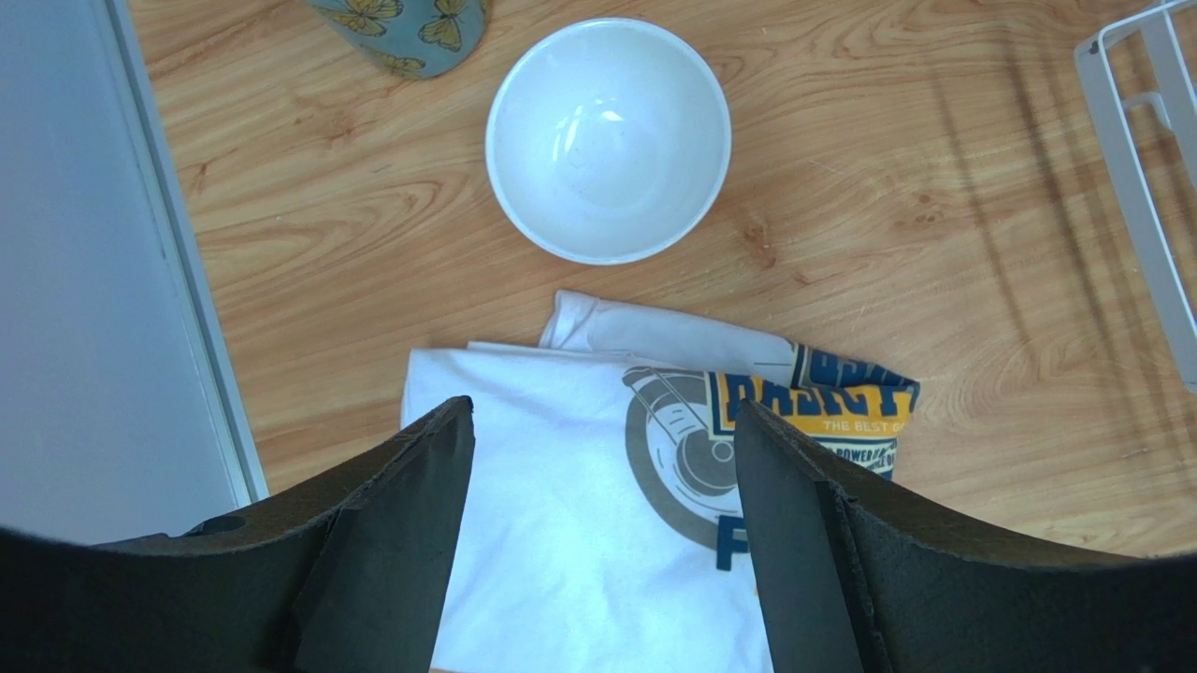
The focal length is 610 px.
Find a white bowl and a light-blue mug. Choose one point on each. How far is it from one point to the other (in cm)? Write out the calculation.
White bowl: at (609, 124), depth ≈ 32.7 cm
Light-blue mug: at (417, 35), depth ≈ 30.3 cm
Offset across the image ≈ 10.3 cm
Depth offset = 32.7 - 30.3 = 2.4 cm
Straight-line distance = sqrt(offset across the image^2 + depth offset^2) = sqrt(10.3^2 + 2.4^2) = 10.6 cm
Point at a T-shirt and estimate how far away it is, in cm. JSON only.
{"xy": [604, 585], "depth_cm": 31.8}
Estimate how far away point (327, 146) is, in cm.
36.2
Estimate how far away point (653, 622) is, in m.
0.312
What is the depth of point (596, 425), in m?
0.316
